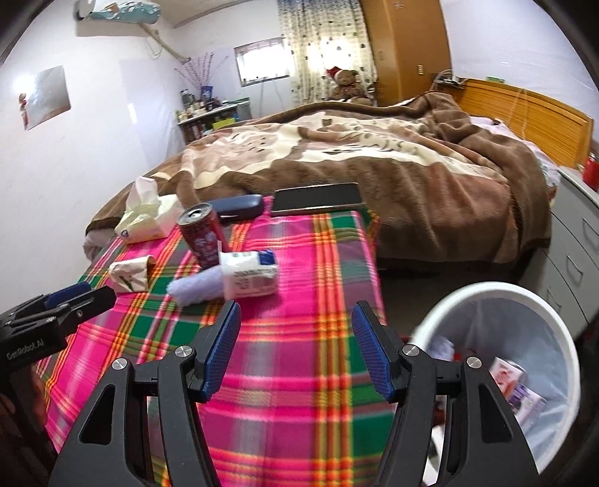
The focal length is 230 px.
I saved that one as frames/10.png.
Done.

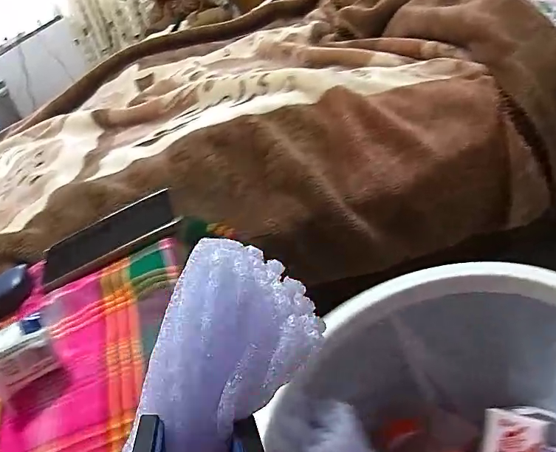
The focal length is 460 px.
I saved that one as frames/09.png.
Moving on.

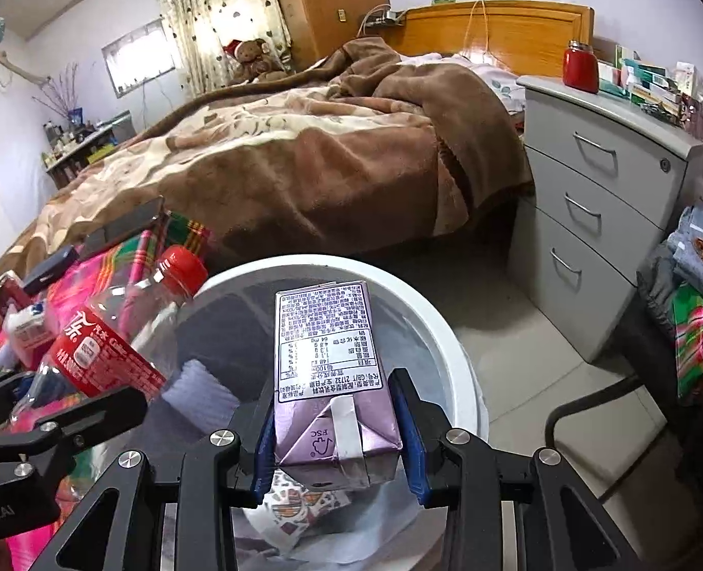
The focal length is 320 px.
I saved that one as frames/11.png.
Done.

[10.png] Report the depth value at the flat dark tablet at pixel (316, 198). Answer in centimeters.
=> 38 centimeters.
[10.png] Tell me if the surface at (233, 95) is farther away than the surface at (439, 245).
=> Yes.
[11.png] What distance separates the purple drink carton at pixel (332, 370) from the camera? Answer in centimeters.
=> 10 centimeters.
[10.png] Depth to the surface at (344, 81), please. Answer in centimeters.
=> 188 centimeters.
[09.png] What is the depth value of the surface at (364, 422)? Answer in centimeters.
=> 28 centimeters.
